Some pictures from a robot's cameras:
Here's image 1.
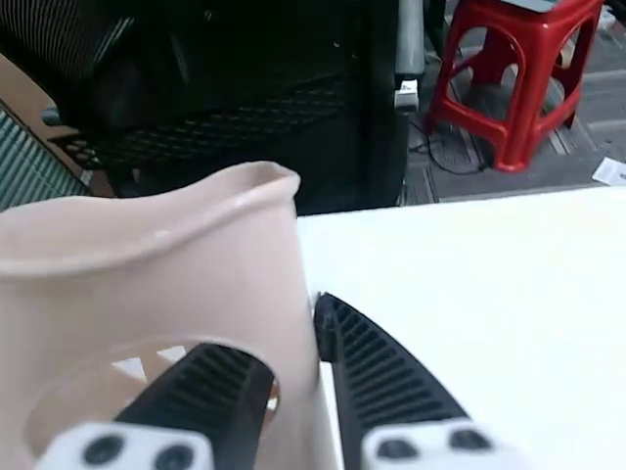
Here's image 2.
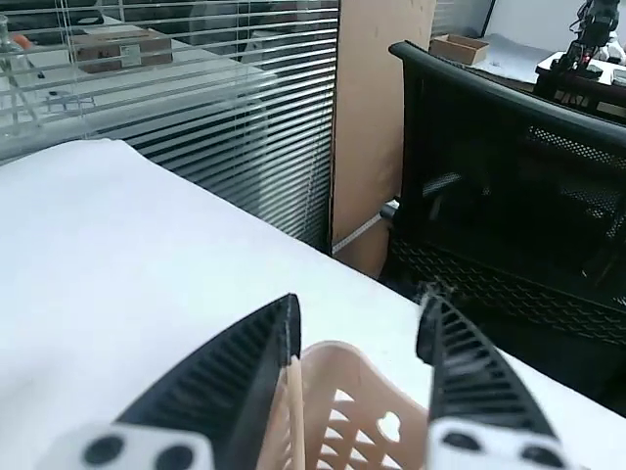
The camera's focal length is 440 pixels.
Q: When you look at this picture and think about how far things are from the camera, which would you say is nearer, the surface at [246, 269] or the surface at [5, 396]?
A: surface at [5, 396]
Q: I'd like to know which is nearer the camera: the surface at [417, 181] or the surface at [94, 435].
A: surface at [94, 435]
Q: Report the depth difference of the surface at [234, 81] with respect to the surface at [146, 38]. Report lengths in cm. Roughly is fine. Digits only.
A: 18
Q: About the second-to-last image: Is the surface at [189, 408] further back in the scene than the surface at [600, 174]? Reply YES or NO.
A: NO
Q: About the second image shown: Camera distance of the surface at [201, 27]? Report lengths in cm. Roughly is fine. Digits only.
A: 81
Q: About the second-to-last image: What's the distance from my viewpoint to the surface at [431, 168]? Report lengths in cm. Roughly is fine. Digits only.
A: 132
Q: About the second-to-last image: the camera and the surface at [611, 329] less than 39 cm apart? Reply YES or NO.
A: YES
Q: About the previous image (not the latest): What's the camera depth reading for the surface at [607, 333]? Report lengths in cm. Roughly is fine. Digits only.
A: 22
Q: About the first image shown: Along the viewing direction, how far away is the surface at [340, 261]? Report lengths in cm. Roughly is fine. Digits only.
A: 26
